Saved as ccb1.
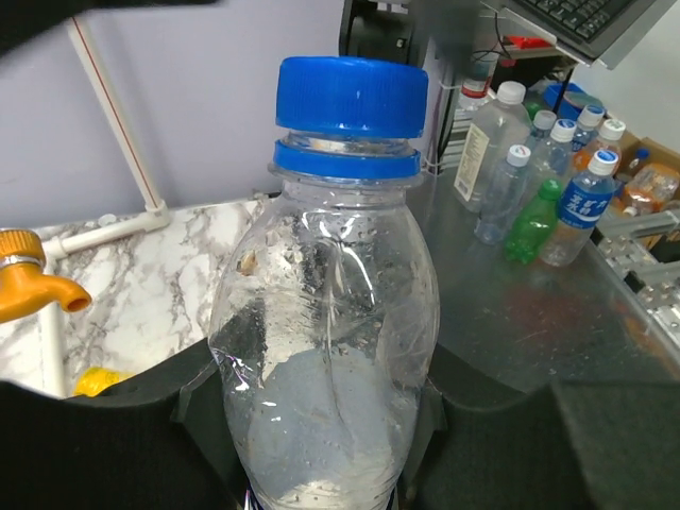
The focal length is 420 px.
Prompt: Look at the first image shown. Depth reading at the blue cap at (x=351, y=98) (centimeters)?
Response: Its depth is about 7.1 cm.

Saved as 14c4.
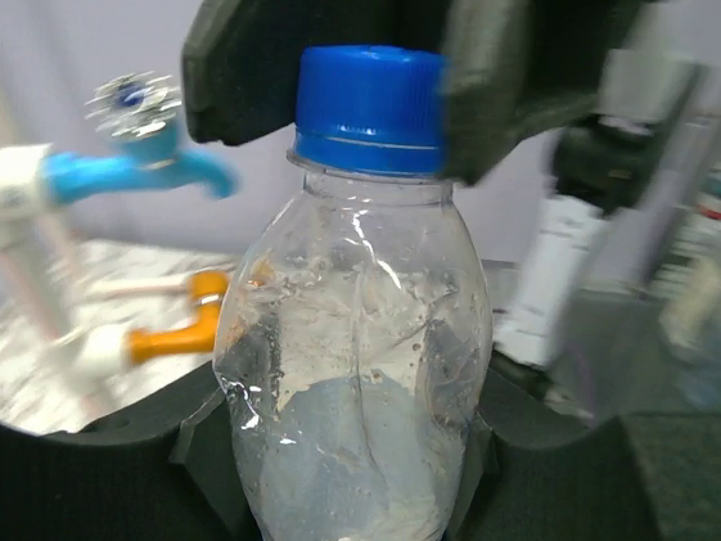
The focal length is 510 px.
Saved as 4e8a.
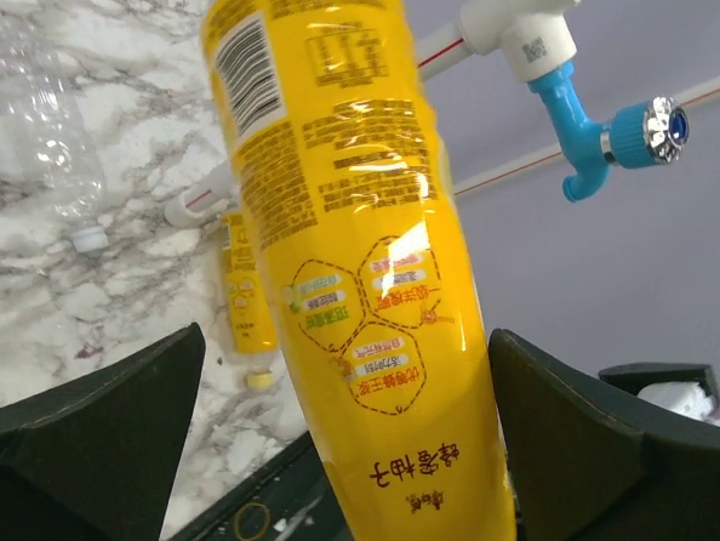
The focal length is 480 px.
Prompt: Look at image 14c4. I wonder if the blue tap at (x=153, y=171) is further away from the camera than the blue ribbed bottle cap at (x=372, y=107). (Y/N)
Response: Y

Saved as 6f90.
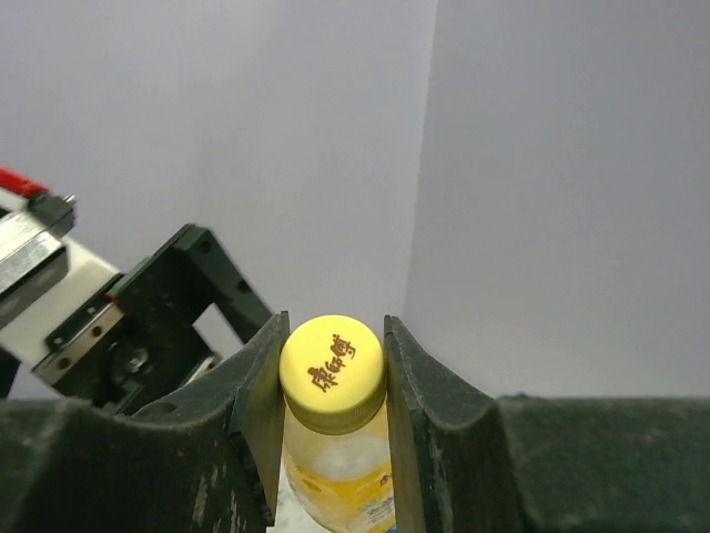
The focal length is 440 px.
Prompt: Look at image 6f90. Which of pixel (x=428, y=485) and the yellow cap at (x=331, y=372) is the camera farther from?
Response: I'd go with the yellow cap at (x=331, y=372).

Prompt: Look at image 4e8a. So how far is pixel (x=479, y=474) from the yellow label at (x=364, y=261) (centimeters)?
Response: Somewhere around 6.2 cm.

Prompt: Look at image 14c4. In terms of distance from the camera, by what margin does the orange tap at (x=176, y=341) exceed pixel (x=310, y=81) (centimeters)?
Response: Estimated 30.6 cm.

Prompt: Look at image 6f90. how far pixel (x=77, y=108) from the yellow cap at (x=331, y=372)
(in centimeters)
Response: 55.6 cm

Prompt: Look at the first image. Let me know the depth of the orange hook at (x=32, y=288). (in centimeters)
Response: The depth is 30.0 cm.

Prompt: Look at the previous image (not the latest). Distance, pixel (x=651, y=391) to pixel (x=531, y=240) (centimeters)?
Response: Around 39.9 cm, point to point.

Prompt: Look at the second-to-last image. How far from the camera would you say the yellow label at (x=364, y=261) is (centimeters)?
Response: The camera is 11.5 cm from the yellow label at (x=364, y=261).

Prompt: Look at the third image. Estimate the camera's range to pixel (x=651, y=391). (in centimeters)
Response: Around 46.1 cm.

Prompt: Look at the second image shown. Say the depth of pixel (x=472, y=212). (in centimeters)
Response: That's 84.0 cm.

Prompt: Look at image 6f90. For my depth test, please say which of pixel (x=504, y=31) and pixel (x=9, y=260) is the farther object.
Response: Pixel (x=504, y=31) is the more distant one.

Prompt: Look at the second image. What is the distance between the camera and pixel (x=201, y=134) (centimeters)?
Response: About 6.8 cm from the camera.

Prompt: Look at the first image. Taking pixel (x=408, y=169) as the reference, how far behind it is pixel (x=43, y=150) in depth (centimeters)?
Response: About 60.0 cm further away.

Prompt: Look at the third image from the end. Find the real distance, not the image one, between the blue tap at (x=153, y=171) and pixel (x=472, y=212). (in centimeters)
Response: Just about 64.6 cm.

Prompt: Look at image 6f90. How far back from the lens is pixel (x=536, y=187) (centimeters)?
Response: 74.4 cm.

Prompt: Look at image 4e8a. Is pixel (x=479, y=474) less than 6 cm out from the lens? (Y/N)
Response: N

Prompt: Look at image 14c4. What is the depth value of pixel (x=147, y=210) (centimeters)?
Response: 93.1 cm.

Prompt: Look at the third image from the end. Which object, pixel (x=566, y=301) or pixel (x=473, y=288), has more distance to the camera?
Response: That's pixel (x=566, y=301).

